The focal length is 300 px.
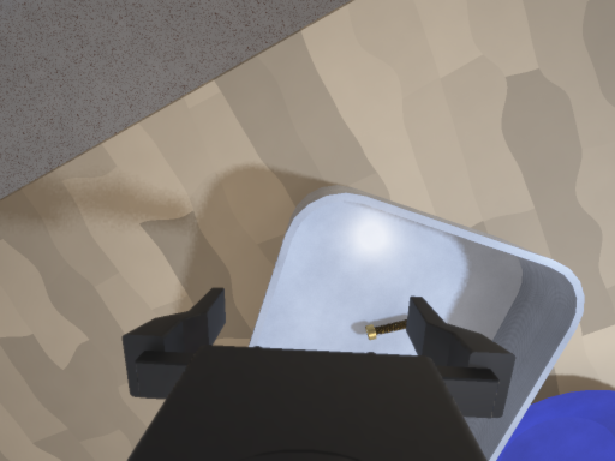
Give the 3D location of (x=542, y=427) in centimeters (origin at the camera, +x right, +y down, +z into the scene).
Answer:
(22.5, 19.0, 28.7)

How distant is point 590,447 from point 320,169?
37.7 cm

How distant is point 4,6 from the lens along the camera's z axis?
101.5 cm

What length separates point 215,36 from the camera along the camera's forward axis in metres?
1.037

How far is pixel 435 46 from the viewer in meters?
0.213

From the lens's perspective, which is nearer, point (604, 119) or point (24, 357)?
point (604, 119)

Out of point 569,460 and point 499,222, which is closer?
point 499,222

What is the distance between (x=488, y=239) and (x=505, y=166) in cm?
8.1

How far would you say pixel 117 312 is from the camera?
263 millimetres

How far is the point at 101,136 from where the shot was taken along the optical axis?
1.115 m

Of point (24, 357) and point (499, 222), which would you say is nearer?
point (499, 222)

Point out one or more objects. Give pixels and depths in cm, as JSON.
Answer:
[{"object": "bin", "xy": [401, 259], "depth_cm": 24.8}, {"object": "bolt", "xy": [384, 329], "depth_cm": 25.3}]

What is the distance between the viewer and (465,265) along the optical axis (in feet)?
0.818

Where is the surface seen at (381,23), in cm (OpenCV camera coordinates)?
(5.2, -14.5, 21.0)

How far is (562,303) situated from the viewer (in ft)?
0.696

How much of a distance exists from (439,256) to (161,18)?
123.7 centimetres

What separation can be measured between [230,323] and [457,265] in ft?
0.660

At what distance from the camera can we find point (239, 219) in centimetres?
24.3
